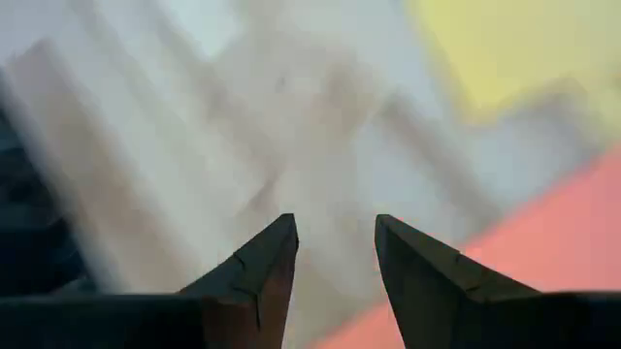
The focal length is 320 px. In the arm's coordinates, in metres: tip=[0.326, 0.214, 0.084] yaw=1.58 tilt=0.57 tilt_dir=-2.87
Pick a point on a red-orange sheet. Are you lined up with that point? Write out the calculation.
Red-orange sheet: at (543, 262)
Spot straight below the gripper: (349, 232)
Offset right in the picture ≈ 0.111 m
Offset up in the picture ≈ -0.017 m
Picture right, in the arm's axes = (cos(yaw), sin(yaw)) = (cos(1.58), sin(1.58)) = (-0.009, 1.000)
Picture up, in the arm's axes = (-sin(yaw), cos(yaw)) = (-1.000, -0.009)
Move = offset right * picture right + offset up * picture up = 0.111 * (-0.009, 1.000) + (-0.017) * (-1.000, -0.009) = (0.016, 0.111) m
Target = tip + move = (0.326, 0.214) + (0.016, 0.111) = (0.342, 0.325) m
Distance to move = sqrt(0.016^2 + 0.111^2) = 0.112 m
Lined up (within 0.02 m)? 0.112 >= 0.02, so no
